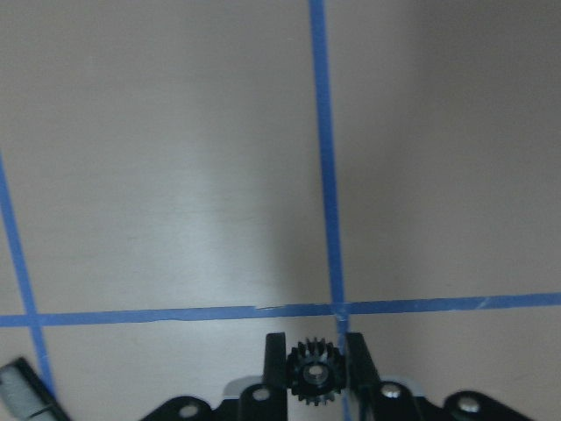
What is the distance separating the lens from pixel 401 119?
27.5cm

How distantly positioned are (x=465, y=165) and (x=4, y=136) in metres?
0.327

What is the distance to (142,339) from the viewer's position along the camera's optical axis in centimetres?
31.8

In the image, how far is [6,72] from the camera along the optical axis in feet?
0.927

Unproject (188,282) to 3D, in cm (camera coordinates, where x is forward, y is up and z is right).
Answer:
(30.6, -5.3, -7.1)

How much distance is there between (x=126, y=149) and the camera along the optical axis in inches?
11.38

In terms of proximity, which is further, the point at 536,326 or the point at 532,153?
the point at 536,326

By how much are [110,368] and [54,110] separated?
0.202 meters

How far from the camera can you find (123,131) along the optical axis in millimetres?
286

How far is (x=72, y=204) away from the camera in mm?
299

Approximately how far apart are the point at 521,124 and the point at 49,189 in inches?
13.17

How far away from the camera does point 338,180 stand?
0.286 metres

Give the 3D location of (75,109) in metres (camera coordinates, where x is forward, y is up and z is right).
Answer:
(0.285, 0.072, -0.145)

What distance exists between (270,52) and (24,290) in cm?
25.9

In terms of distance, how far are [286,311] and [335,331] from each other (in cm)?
4.0

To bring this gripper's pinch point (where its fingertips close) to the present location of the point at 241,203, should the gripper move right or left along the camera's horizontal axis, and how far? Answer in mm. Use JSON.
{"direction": "left", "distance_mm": 42}

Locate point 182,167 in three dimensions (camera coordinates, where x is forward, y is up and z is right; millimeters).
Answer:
(290, 31, -71)

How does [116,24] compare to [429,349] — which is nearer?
[116,24]

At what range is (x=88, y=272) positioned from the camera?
30.9 centimetres

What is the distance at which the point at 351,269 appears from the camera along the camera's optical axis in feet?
0.977

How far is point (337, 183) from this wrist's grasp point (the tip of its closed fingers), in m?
0.150

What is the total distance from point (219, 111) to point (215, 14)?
6.2 centimetres

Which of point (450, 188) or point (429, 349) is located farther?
point (429, 349)

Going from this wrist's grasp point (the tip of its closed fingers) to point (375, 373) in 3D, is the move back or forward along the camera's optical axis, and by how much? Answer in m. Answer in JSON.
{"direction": "back", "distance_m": 0.035}

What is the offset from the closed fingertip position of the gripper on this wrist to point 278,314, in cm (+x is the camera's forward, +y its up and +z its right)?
(14.7, -2.0, -1.6)
